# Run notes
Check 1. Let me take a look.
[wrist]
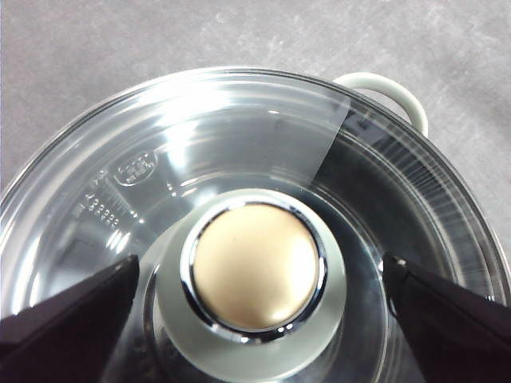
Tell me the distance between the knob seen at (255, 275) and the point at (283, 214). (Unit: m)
0.023 m.

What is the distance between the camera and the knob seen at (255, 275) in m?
0.113 m.

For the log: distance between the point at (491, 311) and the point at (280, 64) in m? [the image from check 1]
0.339 m.

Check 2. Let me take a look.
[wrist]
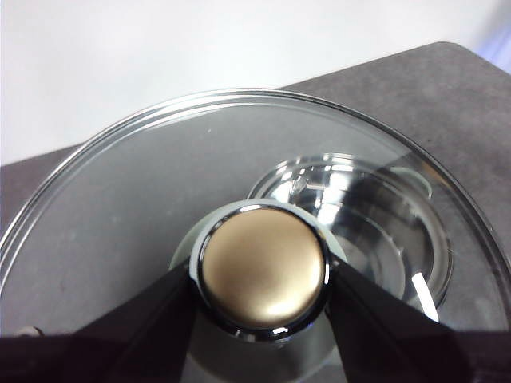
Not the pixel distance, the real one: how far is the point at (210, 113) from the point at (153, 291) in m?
0.154 m.

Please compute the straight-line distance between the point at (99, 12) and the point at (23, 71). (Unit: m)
0.147 m.

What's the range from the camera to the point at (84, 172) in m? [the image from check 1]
0.188 m.

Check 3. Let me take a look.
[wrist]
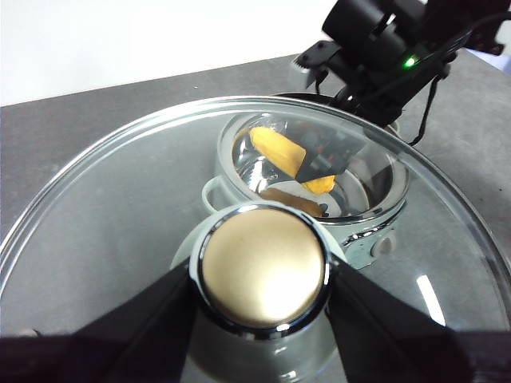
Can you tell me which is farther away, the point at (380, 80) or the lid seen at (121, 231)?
The lid seen at (121, 231).

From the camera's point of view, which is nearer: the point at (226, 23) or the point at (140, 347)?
The point at (140, 347).

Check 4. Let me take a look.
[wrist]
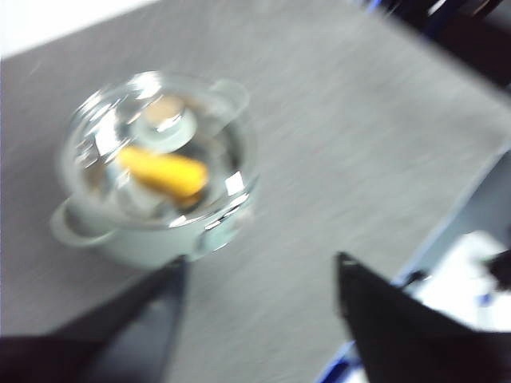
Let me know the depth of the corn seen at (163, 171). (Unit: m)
0.491 m.

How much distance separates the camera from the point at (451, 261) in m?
0.604 m.

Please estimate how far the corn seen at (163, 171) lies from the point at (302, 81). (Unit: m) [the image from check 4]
0.420 m.

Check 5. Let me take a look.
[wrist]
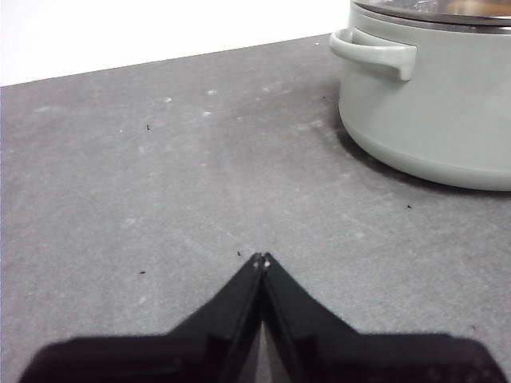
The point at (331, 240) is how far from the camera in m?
0.282 m.

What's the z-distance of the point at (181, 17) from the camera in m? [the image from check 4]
0.838 m.

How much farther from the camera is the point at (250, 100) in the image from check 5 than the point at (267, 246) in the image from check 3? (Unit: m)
0.405 m.

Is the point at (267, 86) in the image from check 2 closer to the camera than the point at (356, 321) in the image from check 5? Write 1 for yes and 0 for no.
0

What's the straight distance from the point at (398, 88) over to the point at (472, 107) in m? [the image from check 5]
0.053 m.

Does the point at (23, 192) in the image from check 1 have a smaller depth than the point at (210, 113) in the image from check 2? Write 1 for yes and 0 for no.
1

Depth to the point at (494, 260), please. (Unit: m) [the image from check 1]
0.177 m.

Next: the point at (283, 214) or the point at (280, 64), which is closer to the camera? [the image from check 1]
The point at (283, 214).

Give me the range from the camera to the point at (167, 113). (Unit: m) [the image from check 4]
0.423 m.

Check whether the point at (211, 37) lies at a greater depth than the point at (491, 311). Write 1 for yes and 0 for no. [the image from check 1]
1

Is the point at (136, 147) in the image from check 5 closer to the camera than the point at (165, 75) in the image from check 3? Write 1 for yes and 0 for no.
1

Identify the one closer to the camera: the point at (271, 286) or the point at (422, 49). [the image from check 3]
The point at (271, 286).

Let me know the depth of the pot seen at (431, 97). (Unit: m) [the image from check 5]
0.266 m.

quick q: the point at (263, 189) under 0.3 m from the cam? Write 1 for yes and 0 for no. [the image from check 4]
0

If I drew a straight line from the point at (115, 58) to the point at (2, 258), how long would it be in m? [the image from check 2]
0.524 m.

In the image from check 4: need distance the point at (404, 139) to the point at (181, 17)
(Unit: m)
0.567 m.

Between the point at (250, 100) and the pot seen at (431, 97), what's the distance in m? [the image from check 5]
0.288 m.

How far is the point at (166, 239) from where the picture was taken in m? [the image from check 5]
0.297 m.

